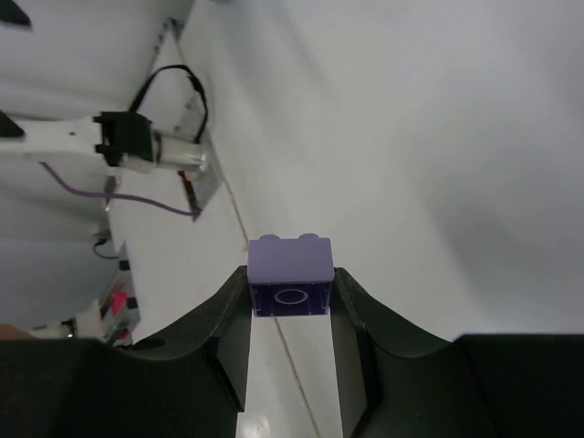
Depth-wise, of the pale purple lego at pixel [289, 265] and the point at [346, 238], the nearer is the pale purple lego at pixel [289, 265].
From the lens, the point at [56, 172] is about 97.1 centimetres away.
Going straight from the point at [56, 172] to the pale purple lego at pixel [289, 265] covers 107.5 centimetres.
